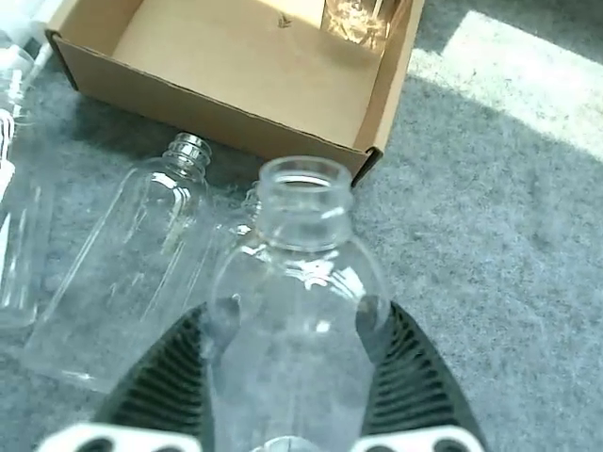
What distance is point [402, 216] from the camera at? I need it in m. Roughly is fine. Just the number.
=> 0.23
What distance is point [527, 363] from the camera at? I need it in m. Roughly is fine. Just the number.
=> 0.21
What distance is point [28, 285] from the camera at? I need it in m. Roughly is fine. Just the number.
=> 0.18
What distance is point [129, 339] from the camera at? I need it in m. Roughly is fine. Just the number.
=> 0.18
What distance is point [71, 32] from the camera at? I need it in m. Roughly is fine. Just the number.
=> 0.19
